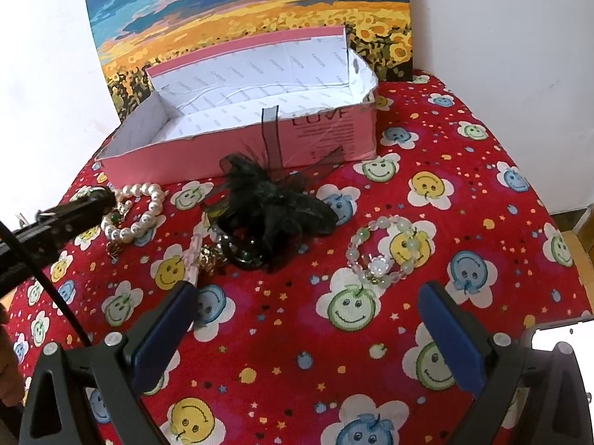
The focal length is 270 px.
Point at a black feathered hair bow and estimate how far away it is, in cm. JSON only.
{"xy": [265, 215], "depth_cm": 15.4}
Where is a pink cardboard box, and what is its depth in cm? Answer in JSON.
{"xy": [202, 113], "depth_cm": 33.6}
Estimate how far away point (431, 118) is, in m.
0.25
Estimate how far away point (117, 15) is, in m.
0.26
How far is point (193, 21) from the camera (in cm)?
28.5
